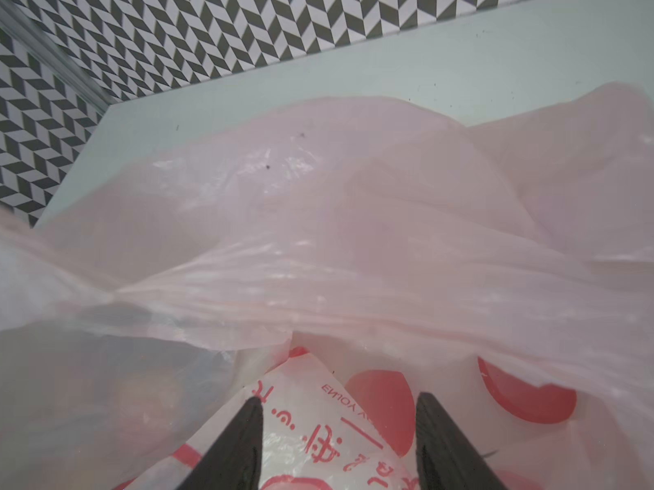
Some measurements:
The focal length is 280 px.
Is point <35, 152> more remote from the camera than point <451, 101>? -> Yep.
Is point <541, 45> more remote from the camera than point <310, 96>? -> Nope.
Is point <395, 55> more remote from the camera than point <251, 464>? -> Yep.
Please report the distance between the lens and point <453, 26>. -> 34.3 cm.
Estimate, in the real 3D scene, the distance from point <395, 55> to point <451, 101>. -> 11.0 cm.
